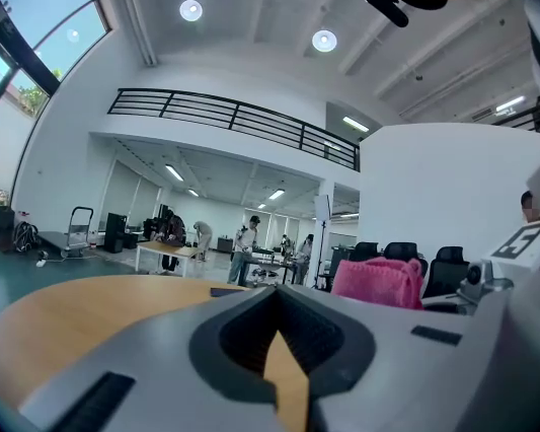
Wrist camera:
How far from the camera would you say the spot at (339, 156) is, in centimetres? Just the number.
363.4
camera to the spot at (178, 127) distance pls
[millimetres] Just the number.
2398
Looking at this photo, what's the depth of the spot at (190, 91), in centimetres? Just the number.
259.5
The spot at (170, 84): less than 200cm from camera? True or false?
False
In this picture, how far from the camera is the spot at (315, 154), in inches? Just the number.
134.9
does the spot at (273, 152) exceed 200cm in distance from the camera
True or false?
True
